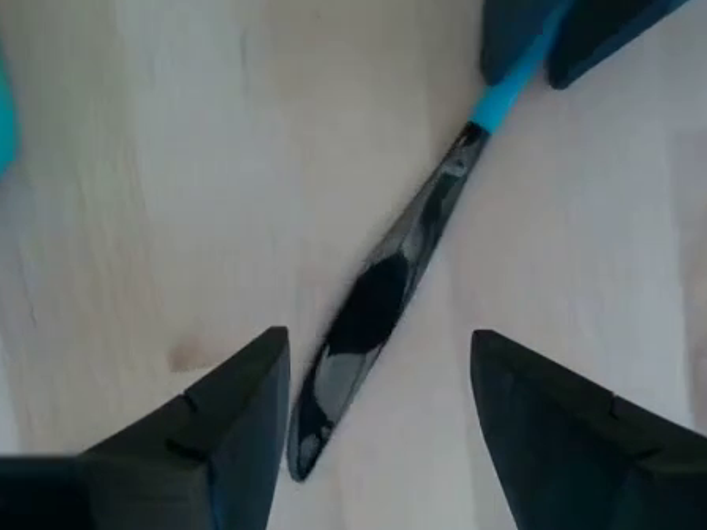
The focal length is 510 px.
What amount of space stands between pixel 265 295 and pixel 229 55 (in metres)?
0.075

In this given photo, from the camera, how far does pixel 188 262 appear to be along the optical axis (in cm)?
15.6

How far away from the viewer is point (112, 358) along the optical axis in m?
0.153

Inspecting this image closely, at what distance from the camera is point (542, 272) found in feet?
0.598

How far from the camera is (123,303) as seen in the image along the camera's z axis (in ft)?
0.502

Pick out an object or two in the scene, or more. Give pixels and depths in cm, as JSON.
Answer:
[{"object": "glossy black blade", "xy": [373, 319], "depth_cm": 16.9}]

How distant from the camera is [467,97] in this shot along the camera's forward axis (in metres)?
0.172

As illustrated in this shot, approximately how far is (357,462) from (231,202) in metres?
0.096

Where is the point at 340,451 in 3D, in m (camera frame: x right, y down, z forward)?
(-0.005, 0.062, 0.171)

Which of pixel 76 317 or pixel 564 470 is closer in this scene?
pixel 564 470

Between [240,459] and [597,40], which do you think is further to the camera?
[597,40]

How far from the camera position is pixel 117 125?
0.150 meters

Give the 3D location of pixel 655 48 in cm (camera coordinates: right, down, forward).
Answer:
(10.9, -7.8, 18.6)

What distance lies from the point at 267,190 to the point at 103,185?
4.9 centimetres

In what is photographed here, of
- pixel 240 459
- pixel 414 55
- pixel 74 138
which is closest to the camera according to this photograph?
pixel 240 459

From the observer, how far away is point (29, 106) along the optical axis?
0.144 metres

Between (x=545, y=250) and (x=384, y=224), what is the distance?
2.34 inches

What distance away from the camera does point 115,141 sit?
0.492 ft
